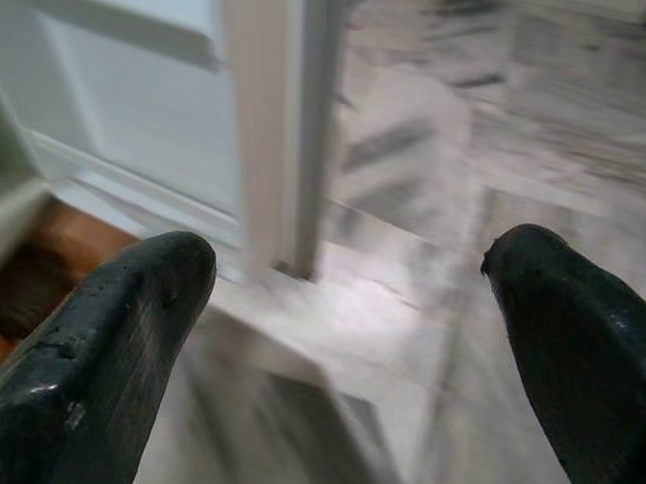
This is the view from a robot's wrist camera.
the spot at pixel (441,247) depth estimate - 1061 millimeters
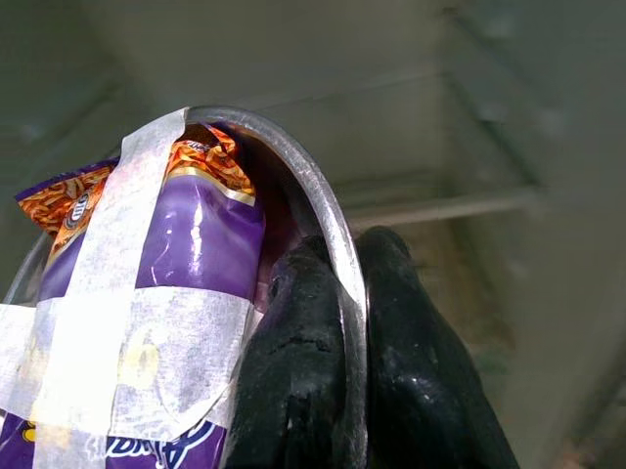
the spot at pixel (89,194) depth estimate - 132 millimeters
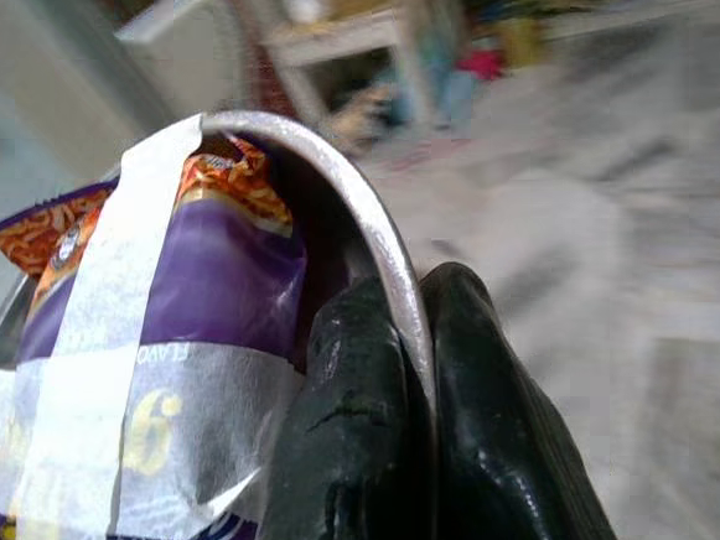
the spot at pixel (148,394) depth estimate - 94 millimeters
